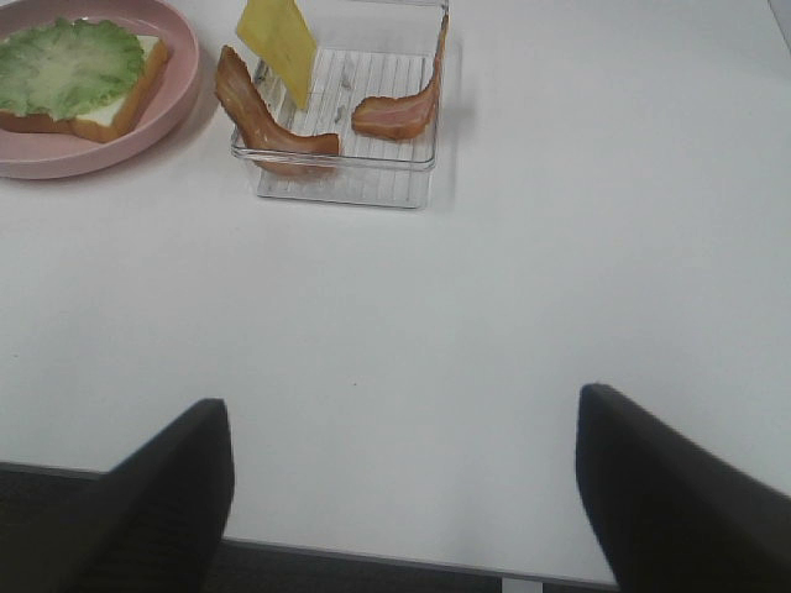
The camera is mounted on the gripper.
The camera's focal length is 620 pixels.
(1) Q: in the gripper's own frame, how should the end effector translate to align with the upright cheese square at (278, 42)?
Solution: Jog 8 cm to the left and 7 cm up.
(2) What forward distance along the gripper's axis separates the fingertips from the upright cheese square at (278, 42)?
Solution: 39 cm more.
